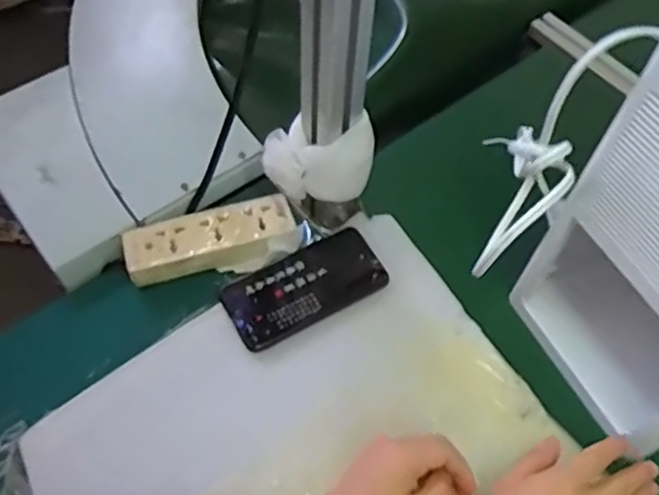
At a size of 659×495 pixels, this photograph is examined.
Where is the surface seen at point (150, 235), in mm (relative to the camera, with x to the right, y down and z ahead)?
(-180, -12, 649)

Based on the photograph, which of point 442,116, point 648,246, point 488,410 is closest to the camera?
point 648,246

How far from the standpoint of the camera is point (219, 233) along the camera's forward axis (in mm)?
652

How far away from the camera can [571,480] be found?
488mm

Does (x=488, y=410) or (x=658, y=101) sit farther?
(x=488, y=410)

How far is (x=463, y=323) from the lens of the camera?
24.45 inches

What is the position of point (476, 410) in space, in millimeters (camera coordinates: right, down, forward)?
(135, 150, 589)

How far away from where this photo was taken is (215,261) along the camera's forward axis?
25.62 inches

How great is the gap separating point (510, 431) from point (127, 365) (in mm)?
356

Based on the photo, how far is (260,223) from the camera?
660 millimetres

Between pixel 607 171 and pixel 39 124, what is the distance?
58.1 cm

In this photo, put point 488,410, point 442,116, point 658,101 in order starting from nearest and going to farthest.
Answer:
point 658,101, point 488,410, point 442,116

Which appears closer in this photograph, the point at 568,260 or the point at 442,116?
the point at 568,260

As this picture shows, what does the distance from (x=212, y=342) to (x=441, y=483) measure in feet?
0.800

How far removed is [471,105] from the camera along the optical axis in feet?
2.752

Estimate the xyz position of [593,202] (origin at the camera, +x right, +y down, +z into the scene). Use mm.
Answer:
(204, -35, 498)

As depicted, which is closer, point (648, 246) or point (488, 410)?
point (648, 246)

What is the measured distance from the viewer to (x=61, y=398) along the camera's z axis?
58.8 centimetres

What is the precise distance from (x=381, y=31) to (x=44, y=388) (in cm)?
55.9

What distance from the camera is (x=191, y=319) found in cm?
62.8

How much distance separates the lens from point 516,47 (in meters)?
0.901

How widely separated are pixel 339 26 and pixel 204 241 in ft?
0.881

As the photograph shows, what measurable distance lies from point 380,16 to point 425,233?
10.82 inches
